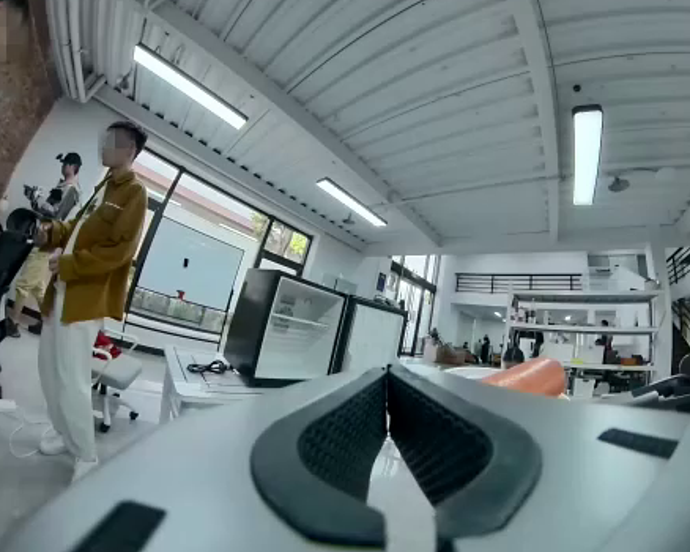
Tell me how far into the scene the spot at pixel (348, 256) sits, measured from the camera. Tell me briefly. I'd say 4.94 meters.
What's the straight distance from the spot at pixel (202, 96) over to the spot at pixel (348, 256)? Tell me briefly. Approximately 3.77 meters.
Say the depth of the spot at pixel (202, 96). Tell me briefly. I'd say 1.58 meters.
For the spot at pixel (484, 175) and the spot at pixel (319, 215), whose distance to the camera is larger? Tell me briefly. The spot at pixel (319, 215) is further.
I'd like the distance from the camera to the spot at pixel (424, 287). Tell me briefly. 5.57 meters or so.
